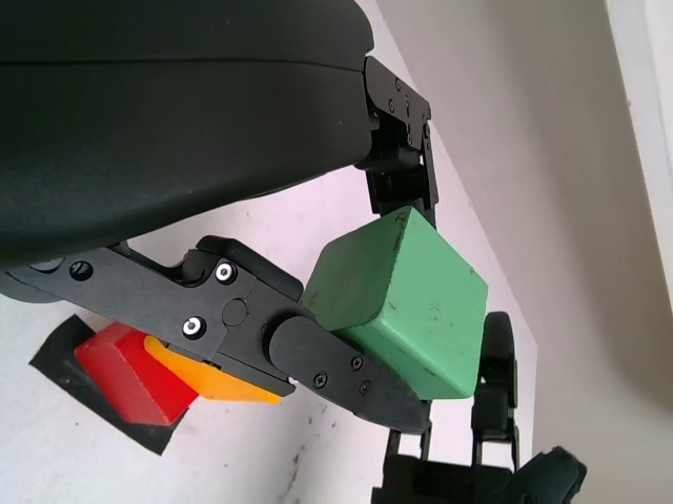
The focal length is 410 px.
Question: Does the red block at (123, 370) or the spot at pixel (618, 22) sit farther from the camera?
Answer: the spot at pixel (618, 22)

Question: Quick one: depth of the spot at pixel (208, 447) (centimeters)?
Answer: Depth: 26.6 cm.

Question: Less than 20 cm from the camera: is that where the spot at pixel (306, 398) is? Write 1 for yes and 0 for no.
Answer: 0

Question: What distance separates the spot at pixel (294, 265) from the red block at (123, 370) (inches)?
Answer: Estimated: 6.8 in.

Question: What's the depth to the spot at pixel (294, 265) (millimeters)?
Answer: It's about 341 mm away.

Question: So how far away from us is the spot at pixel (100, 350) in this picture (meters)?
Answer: The depth is 0.185 m.

